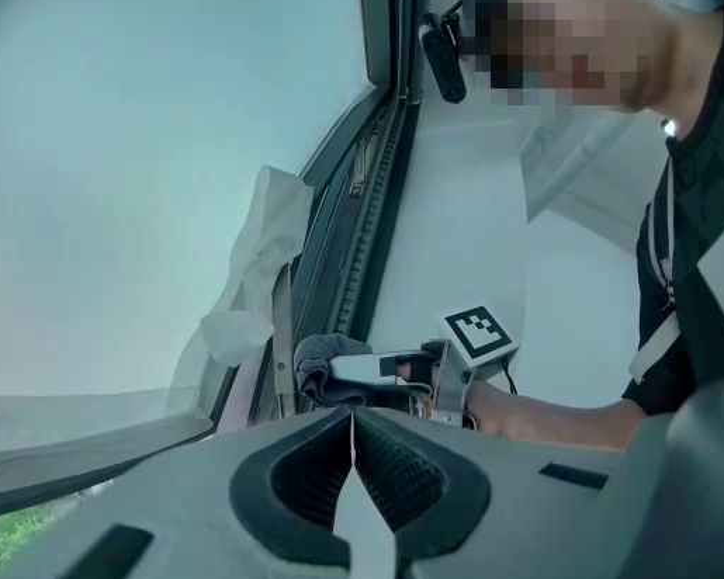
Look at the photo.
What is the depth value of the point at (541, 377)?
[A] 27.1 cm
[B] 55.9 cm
[A] 27.1 cm
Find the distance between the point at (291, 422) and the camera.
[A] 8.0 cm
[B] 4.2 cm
[A] 8.0 cm
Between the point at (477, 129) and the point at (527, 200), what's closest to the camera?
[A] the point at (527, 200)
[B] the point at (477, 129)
[A] the point at (527, 200)
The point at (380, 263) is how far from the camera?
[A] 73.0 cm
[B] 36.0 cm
[B] 36.0 cm
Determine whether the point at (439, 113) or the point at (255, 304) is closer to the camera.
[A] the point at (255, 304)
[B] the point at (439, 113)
[A] the point at (255, 304)
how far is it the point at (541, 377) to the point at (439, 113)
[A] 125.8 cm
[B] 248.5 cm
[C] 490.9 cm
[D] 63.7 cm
[D] 63.7 cm
